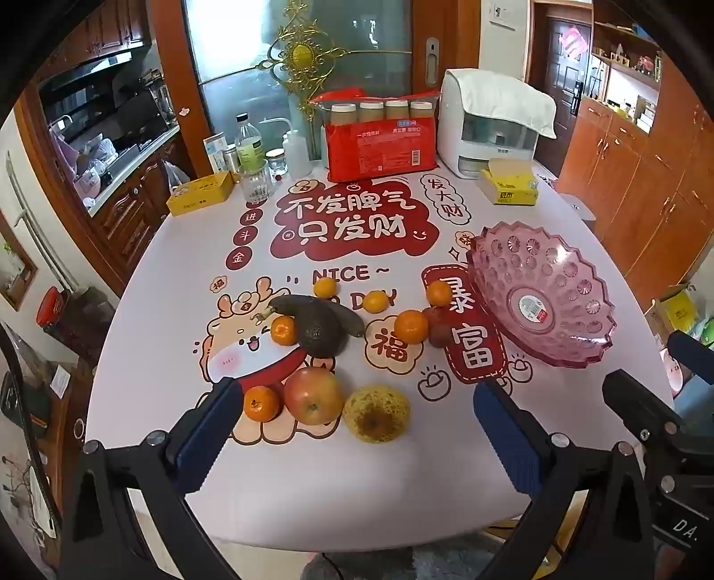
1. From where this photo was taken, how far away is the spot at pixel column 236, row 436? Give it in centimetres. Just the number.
29.3
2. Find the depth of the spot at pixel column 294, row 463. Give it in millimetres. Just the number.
274
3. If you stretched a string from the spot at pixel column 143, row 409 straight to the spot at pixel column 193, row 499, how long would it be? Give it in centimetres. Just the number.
16.4
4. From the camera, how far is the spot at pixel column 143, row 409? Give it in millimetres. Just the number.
307
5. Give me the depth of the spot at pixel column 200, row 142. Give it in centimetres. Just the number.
61.1
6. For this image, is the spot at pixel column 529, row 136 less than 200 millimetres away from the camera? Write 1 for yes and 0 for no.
0
